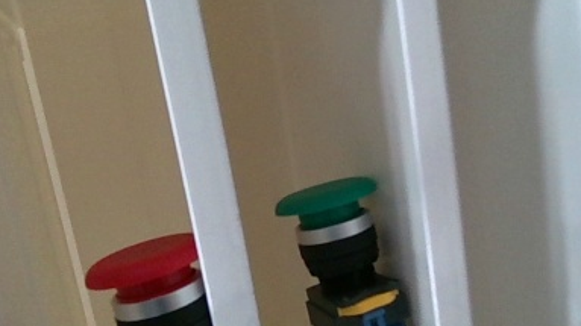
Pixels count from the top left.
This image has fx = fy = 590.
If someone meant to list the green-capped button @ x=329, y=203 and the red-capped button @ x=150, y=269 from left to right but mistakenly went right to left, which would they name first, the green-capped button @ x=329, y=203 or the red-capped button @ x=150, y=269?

The green-capped button.

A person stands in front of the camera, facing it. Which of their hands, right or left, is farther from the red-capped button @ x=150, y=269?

Left.

